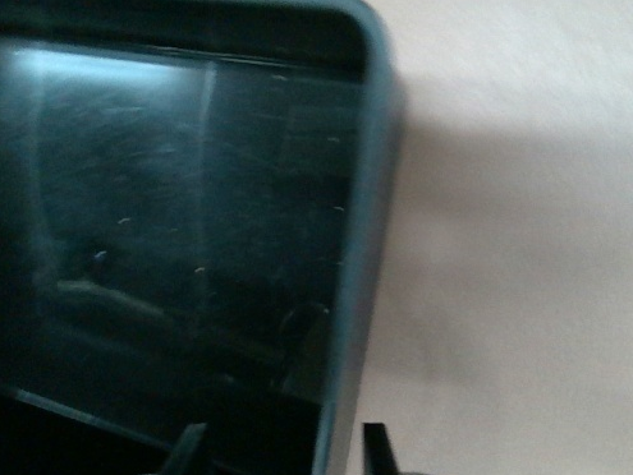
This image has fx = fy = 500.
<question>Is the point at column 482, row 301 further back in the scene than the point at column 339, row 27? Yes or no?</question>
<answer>yes</answer>
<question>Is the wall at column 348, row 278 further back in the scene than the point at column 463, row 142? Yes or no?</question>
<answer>no</answer>
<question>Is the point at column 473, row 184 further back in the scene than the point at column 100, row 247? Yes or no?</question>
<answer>no</answer>
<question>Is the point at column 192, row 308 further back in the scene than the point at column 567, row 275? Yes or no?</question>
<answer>yes</answer>
